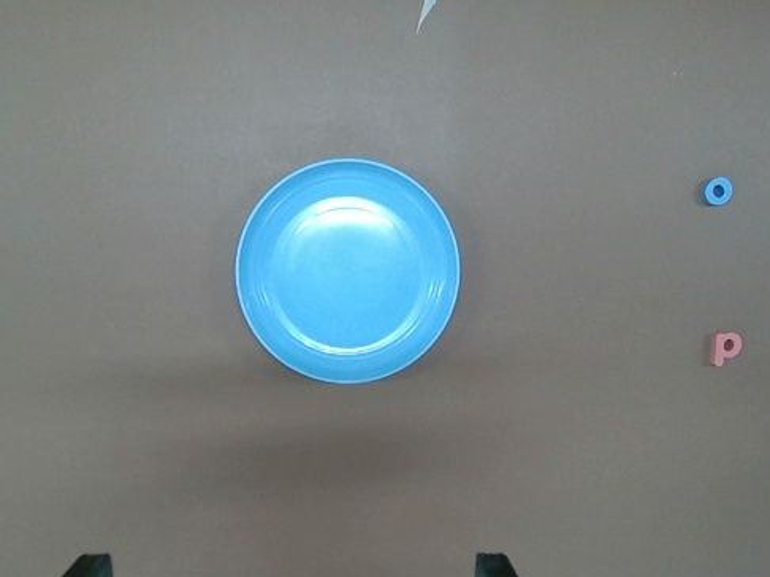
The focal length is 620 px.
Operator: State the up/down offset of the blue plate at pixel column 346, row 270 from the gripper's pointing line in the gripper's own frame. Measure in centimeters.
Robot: Up: 8.6 cm
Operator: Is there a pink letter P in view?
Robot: Yes, on the right side
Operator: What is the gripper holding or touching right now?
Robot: The gripper doesn't appear to be holding or touching anything.
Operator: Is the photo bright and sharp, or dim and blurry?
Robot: Slightly dim but fairly sharp
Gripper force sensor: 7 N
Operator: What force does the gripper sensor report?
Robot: 7 N
